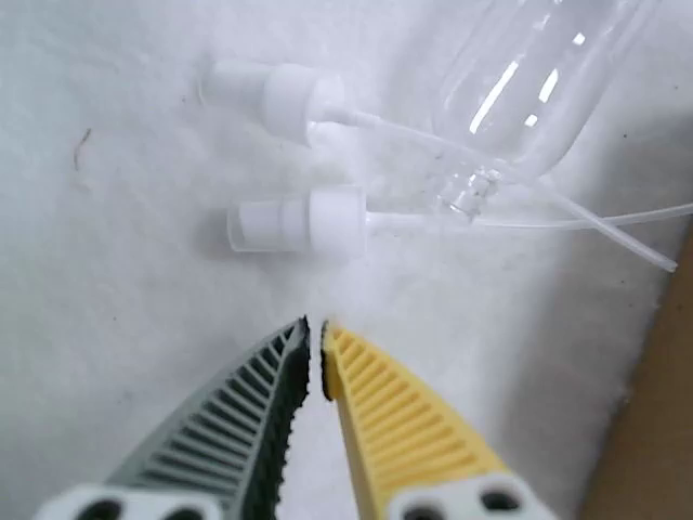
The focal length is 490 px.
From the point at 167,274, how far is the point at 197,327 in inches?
0.77

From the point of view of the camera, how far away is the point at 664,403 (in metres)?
0.140

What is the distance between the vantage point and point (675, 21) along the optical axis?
0.525 ft

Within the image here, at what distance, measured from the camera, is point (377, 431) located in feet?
0.313

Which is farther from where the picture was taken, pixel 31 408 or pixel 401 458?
pixel 31 408

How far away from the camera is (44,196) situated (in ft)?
0.516

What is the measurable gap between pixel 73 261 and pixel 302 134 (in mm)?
83

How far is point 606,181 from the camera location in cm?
15.9

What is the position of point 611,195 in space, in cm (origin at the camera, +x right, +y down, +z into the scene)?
(8.8, -1.9, 15.9)

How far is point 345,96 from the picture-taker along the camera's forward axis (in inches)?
6.25

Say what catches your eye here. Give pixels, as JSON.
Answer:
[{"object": "clear uncapped bottle", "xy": [531, 75]}]

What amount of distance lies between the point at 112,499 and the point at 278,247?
8.9 cm

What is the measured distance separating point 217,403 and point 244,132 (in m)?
0.091

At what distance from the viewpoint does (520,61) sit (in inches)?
6.24

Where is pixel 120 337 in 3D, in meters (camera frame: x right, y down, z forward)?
(-0.069, 0.026, 0.157)

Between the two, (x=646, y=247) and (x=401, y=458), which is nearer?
(x=401, y=458)

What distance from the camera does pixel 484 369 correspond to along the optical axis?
15.7 centimetres
